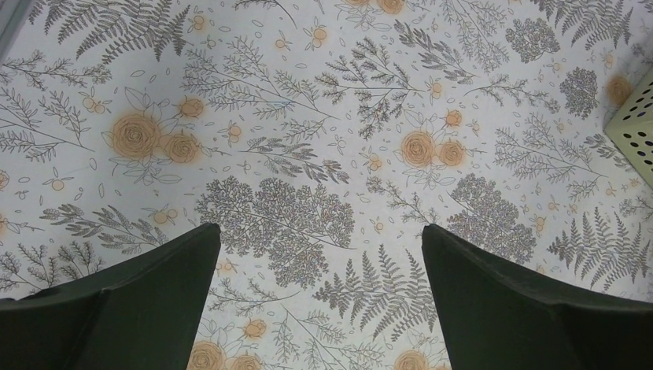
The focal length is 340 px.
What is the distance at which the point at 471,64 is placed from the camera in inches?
14.99

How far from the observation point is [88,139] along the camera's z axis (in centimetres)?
29.9

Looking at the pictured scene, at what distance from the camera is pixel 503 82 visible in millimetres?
389

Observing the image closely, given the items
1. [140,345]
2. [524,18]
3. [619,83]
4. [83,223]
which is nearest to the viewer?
[140,345]

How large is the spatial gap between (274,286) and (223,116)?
6.80 inches

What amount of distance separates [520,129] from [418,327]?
254 millimetres

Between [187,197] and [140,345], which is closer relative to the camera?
[140,345]

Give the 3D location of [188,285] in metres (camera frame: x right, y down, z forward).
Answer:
(-0.048, 0.035, 0.117)

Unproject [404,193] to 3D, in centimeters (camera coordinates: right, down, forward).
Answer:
(8.4, 0.9, 36.2)

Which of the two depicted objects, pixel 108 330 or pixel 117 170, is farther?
pixel 117 170

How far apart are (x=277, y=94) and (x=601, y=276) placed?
449 mm

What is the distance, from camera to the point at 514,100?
0.392m

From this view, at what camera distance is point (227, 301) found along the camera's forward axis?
323 millimetres

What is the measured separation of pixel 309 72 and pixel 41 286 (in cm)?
31.0

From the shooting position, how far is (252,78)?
0.329m

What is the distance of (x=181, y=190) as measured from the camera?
0.315m

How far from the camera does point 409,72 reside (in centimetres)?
36.4

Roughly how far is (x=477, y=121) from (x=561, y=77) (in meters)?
0.130

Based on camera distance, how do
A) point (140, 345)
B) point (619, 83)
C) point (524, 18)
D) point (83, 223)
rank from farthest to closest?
point (619, 83) → point (524, 18) → point (83, 223) → point (140, 345)

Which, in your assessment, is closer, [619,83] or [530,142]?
[530,142]

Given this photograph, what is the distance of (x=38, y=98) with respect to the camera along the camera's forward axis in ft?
0.956

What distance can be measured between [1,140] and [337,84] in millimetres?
301

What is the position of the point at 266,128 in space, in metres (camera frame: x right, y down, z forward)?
(-0.059, -0.055, 0.332)
